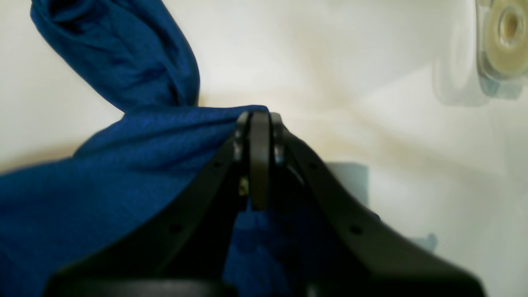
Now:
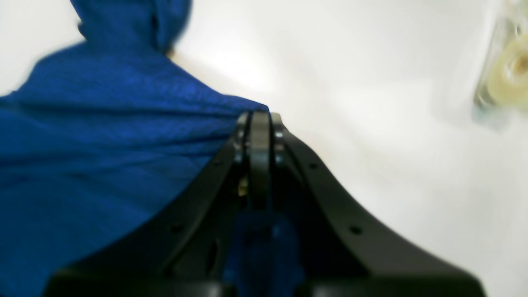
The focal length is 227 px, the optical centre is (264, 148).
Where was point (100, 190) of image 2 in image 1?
hidden
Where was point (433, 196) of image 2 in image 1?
[465, 179]
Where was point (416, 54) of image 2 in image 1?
[400, 48]
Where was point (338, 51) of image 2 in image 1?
[324, 72]
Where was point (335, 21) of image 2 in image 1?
[313, 47]
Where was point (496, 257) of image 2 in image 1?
out of view
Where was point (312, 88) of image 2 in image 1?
[309, 112]
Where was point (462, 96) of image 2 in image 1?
[463, 72]
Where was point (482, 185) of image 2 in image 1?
[518, 153]
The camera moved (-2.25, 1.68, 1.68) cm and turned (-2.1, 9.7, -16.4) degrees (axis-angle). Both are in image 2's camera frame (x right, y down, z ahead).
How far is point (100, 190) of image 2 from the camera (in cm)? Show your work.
Match in image 1: hidden, so can't triangulate
Estimated depth ≈ 15.0 cm
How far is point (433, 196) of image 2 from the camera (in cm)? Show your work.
Match in image 1: (465, 179)
Lens distortion: small
With the camera's turn undone = (465, 179) rotated by (2.1, -9.7, 16.4) degrees = (391, 211)
Disparity in x = 391 − 433 = -42 px
Pixels from centre = 391 − 264 = 127 px
Depth = (focal length × move right − pixels from centre × move ahead) / disparity = (227 × (-2.25) − 127 × 1.68) / (-42) = (-510.75 − 213.36) / (-42) = -724.11 / (-42) = 17.2 cm
